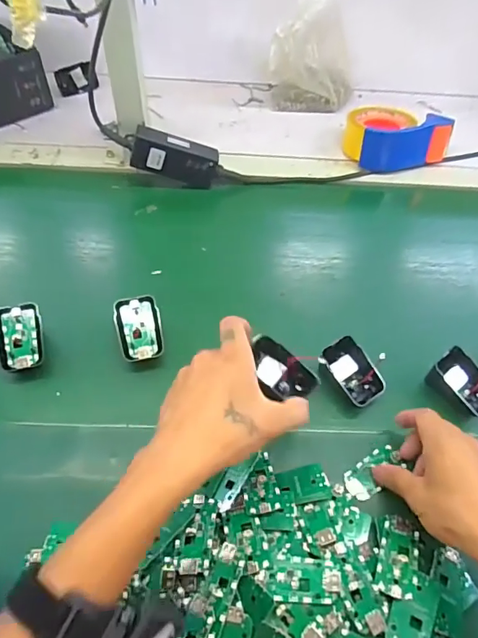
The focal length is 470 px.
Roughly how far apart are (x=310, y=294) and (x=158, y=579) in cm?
36.5

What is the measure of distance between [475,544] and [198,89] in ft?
2.729

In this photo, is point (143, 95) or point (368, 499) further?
point (143, 95)

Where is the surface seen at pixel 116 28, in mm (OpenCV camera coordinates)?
(-144, -342, 562)

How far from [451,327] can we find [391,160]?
301mm

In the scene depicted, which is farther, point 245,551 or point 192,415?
point 245,551

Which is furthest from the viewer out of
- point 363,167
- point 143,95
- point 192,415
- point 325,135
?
point 325,135

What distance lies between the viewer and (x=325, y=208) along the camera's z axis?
0.766 meters

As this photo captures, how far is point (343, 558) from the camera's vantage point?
0.364 metres

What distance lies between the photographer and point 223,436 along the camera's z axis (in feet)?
1.030

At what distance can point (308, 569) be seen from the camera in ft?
1.160

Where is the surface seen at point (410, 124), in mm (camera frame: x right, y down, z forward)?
(267, -301, 721)

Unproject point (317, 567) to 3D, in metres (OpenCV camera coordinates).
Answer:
(0.060, 0.190, 0.353)

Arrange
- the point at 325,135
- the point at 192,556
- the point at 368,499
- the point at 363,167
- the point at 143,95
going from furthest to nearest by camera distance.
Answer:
the point at 325,135 → the point at 363,167 → the point at 143,95 → the point at 368,499 → the point at 192,556

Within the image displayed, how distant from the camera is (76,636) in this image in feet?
0.822

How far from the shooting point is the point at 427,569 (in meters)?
0.373

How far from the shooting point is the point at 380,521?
398 millimetres

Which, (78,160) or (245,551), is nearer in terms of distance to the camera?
(245,551)

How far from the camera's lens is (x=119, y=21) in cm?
55.6

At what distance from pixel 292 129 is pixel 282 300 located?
34.9 cm

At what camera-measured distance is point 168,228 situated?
700 millimetres

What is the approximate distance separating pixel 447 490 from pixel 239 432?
0.168m

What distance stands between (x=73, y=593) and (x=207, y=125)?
69.0cm
